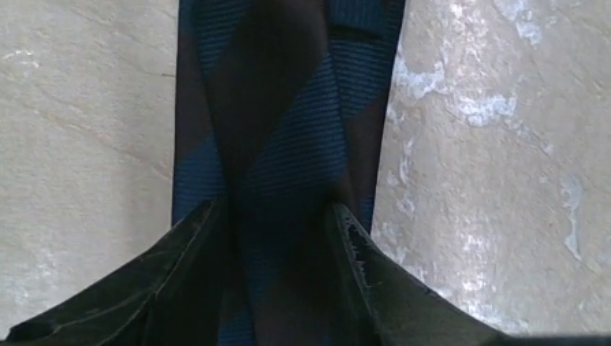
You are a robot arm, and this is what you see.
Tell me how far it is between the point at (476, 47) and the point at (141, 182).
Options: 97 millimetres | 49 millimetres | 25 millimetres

97 millimetres

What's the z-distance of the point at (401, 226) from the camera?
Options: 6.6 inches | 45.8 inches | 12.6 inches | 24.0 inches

6.6 inches

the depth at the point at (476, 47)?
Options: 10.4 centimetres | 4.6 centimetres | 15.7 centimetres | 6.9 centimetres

15.7 centimetres

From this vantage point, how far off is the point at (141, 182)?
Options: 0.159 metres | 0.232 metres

0.159 metres

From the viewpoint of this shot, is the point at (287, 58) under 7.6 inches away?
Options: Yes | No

Yes

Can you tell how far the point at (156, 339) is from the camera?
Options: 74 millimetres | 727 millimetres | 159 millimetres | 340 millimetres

74 millimetres

